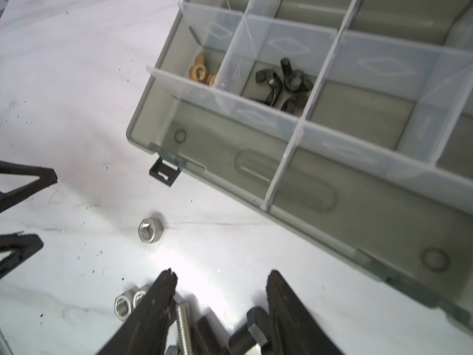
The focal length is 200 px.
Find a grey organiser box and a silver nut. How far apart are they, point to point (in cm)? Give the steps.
Grey organiser box: at (379, 172), depth ≈ 15.0 cm
Silver nut: at (151, 228), depth ≈ 22.1 cm
Gap across the image ≈ 20.5 cm
Depth gap = 22.1 − 15.0 = 7.1 cm
Straight-line distance = √(gap across the image² + depth gap²) = √(20.5² + 7.1²) = 21.7 cm
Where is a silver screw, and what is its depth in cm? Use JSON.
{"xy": [182, 307], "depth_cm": 19.1}
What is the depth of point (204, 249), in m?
0.204
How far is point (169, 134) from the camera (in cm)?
23.5
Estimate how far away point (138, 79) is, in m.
0.267
